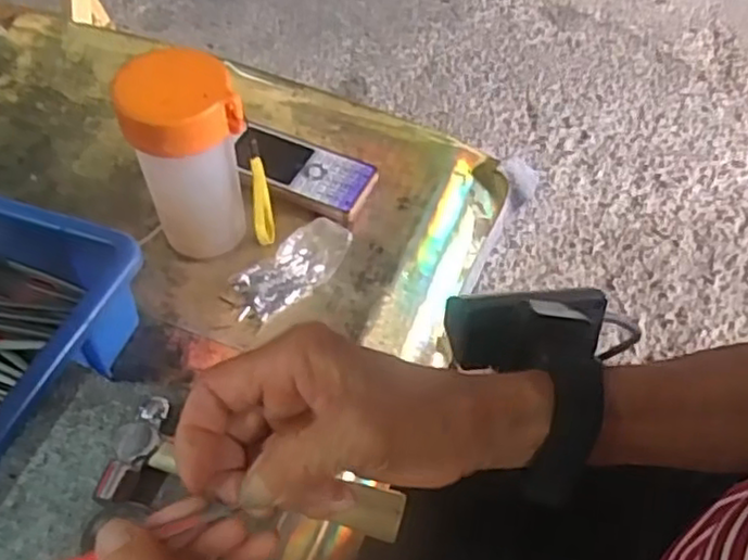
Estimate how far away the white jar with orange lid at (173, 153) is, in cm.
48.6
